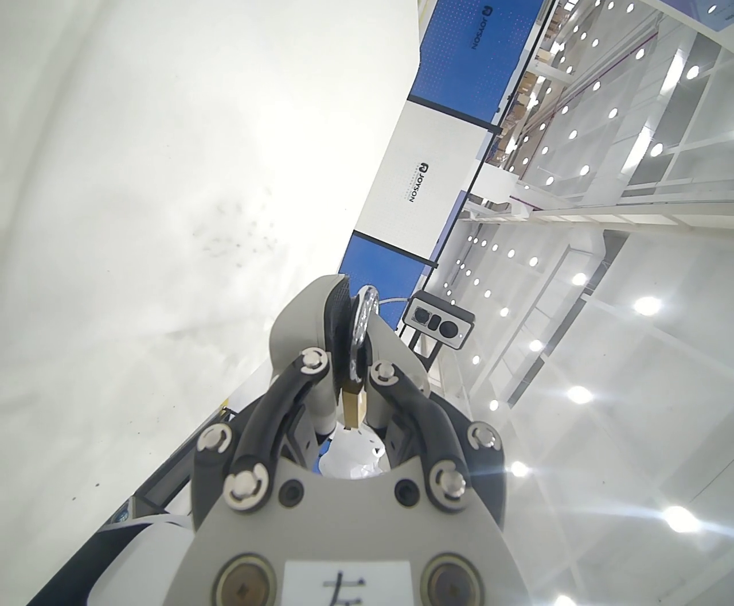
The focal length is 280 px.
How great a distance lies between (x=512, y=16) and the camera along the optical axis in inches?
79.19

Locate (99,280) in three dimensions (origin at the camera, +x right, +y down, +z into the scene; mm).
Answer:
(-127, -11, 129)

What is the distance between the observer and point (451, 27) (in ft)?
6.972

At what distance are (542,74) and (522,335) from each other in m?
9.129

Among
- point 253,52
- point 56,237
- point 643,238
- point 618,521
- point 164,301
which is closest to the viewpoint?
point 56,237

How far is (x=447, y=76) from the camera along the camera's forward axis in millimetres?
2257

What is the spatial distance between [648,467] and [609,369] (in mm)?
1996

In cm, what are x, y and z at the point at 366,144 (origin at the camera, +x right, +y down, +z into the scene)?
(1.5, -25.4, 43.5)

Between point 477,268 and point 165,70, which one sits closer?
point 165,70

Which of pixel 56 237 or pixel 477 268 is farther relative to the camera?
pixel 477 268

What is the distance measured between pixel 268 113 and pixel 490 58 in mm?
2974

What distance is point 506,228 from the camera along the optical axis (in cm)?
1056.0

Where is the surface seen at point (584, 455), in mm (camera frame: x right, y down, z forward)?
(4904, 3304, 5583)

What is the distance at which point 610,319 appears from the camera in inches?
236.66

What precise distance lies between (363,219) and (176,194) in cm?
279.4

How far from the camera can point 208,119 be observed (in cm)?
14.4

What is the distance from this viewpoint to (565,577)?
499.3 cm

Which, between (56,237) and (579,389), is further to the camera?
(579,389)

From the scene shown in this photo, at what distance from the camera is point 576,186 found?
25.064ft

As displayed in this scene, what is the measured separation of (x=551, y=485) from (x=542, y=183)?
29.329 ft

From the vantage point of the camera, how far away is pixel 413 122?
2434 millimetres

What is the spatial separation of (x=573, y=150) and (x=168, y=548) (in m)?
11.605

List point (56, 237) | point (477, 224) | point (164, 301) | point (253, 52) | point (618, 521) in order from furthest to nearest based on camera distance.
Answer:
1. point (477, 224)
2. point (618, 521)
3. point (164, 301)
4. point (253, 52)
5. point (56, 237)
